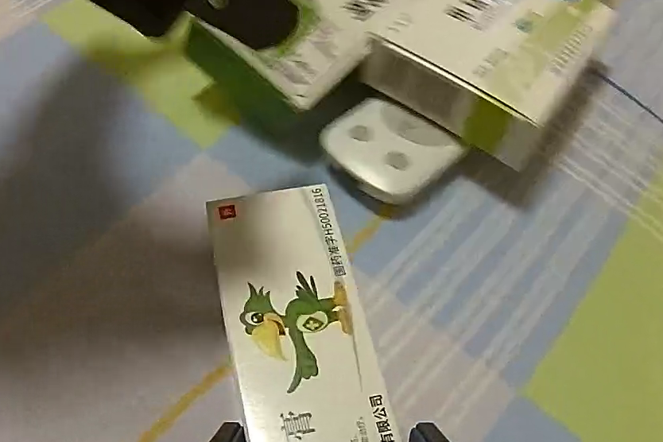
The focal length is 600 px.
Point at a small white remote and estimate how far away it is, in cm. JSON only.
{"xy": [393, 146], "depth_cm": 20.4}
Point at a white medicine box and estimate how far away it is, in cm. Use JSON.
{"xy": [488, 63], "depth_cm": 19.4}
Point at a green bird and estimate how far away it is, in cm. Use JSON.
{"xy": [305, 365], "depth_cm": 14.2}
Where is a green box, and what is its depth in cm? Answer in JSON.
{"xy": [329, 7], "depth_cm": 20.6}
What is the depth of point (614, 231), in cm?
21.0
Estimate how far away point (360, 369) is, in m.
0.140
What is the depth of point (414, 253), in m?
0.199
